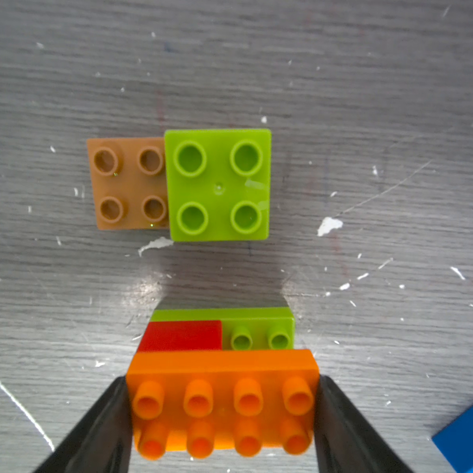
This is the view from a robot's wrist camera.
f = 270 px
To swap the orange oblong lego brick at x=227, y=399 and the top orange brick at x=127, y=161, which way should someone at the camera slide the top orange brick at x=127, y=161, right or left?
right
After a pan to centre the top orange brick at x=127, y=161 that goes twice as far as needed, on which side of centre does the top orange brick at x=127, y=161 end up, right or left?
right
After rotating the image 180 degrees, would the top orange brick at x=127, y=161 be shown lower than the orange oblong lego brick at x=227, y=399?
yes
